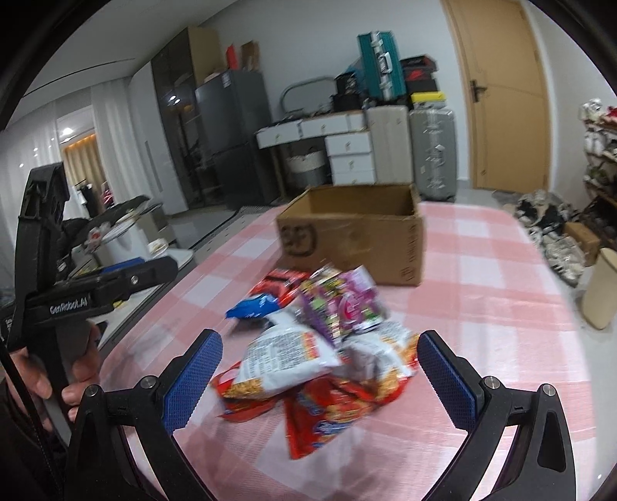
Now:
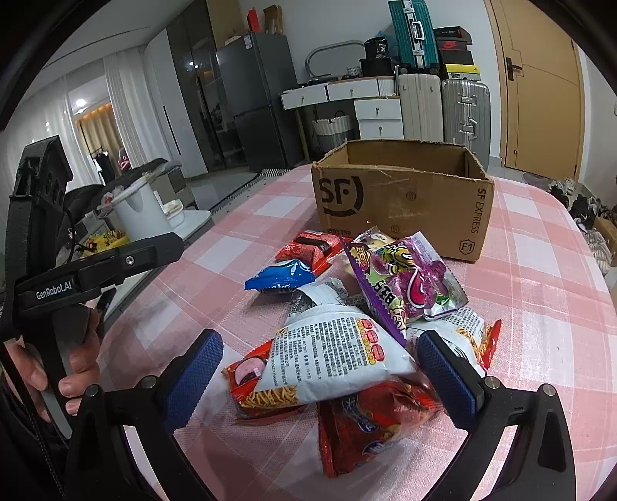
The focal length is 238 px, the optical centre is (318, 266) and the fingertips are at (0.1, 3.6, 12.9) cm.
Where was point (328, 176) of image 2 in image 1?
[289, 224]
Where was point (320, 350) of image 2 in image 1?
[276, 353]
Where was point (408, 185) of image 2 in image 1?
[351, 228]
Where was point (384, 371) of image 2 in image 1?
[320, 364]
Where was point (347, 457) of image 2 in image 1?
[305, 439]
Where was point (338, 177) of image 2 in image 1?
[296, 225]
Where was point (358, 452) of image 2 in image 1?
[311, 432]
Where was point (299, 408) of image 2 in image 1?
[268, 402]
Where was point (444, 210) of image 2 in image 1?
[382, 246]
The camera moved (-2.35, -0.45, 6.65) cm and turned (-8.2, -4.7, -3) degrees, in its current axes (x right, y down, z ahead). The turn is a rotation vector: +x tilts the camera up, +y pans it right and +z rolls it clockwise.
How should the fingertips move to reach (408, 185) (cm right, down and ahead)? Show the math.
Same point in image 1: (351, 228)
Lens distortion: too large to triangulate
Depth ≈ 22.8 cm
Right of the camera ≈ 9.5 cm
Down from the camera ≈ -8.6 cm
From the fingertips = (right, down, depth) - fingertips = (9.5, -8.6, 22.8) - (0.1, 3.6, 12.9) = (9.4, -12.2, 9.9) cm
Is that point where the fingertips would close? no
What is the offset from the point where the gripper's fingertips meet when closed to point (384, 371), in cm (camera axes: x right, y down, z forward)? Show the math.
Same point in image 1: (320, 364)
Lens distortion: too large to triangulate
Depth ≈ 11.7 cm
Right of the camera ≈ 3.6 cm
Down from the camera ≈ 5.7 cm
From the fingertips = (right, down, depth) - fingertips = (3.6, 5.7, 11.7) - (0.1, 3.6, 12.9) = (3.5, 2.1, -1.2) cm
Is that point where the fingertips would close? maybe
